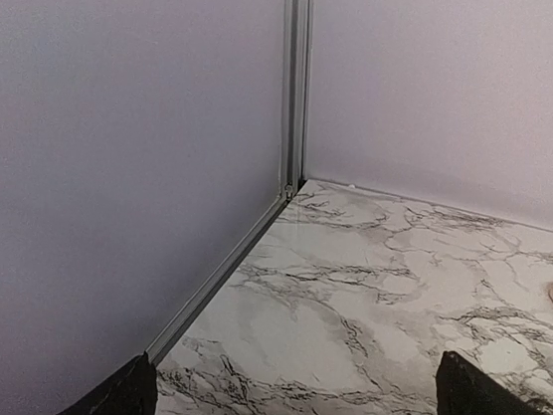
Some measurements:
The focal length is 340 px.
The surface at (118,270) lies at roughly 24 centimetres from the camera.
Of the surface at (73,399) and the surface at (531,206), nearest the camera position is the surface at (73,399).
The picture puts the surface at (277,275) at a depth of 32 centimetres.
